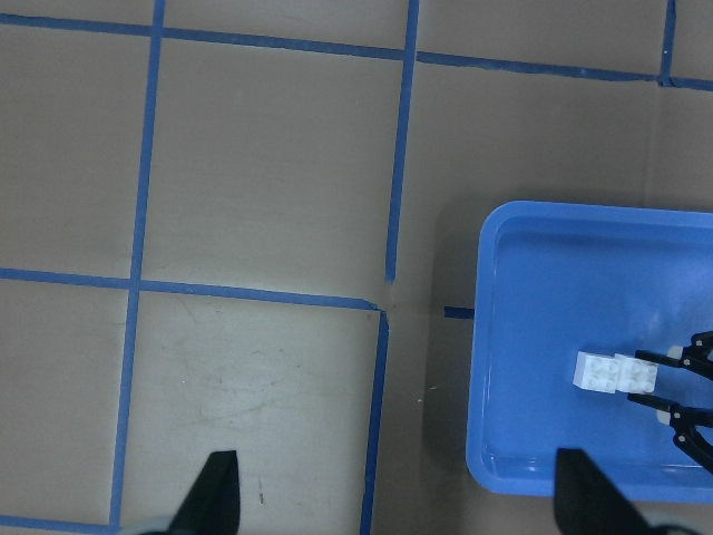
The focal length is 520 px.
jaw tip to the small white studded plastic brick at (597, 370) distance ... 0.38 m
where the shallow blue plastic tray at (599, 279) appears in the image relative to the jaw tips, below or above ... above
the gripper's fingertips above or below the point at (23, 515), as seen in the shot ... above
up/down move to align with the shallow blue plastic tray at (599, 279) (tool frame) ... up 0.01 m
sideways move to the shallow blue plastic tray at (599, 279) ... right 0.22 m
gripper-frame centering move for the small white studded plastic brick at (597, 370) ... right 0.21 m, down 0.07 m
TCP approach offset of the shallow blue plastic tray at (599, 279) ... 0.34 m
